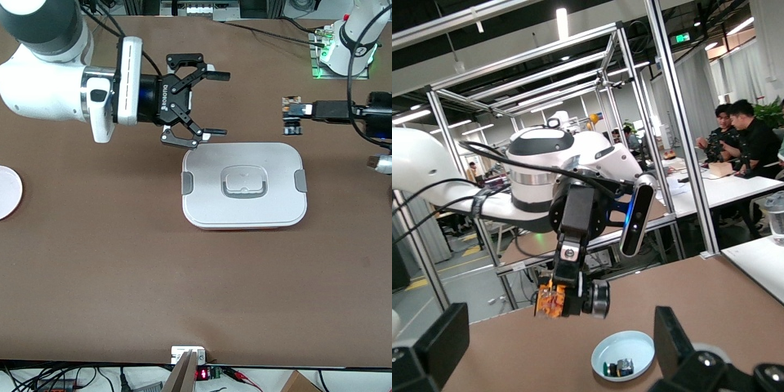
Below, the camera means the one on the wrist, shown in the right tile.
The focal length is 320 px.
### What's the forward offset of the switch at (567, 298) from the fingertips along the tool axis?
25.7 cm.

